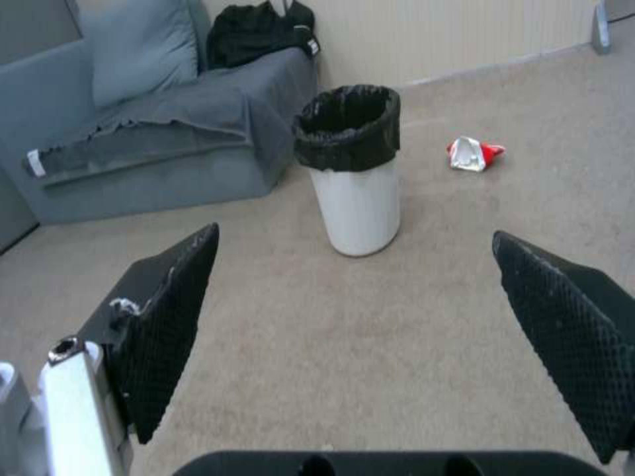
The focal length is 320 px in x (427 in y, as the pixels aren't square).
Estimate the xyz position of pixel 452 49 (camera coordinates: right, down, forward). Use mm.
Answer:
(623, -672, 1509)

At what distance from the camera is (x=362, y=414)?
0.541 meters

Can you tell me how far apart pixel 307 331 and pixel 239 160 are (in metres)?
0.646

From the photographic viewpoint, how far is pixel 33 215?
169.3 cm

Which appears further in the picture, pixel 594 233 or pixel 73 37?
pixel 73 37

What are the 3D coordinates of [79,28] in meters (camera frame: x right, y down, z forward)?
(-1.316, -0.884, 1.775)

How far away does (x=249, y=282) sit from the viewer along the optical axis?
874 millimetres

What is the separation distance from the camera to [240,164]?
3.838ft

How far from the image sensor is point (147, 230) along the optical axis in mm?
1293

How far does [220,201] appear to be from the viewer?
1.276m

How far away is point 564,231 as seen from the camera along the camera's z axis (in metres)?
0.691

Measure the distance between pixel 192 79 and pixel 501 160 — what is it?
4.386 ft

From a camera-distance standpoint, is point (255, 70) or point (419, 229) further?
point (255, 70)

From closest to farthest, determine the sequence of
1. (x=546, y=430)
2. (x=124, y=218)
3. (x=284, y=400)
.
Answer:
1. (x=546, y=430)
2. (x=284, y=400)
3. (x=124, y=218)

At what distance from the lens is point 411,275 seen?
72.6 centimetres

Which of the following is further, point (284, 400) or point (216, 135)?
point (216, 135)

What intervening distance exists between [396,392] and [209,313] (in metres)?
0.495

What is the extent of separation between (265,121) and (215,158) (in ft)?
0.789

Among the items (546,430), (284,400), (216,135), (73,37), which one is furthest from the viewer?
(73,37)

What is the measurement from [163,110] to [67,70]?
3.062 feet

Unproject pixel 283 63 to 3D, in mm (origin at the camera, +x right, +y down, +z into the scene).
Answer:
(-138, -529, 1278)

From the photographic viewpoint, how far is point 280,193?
1.187 meters

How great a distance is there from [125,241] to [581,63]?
6.038 ft
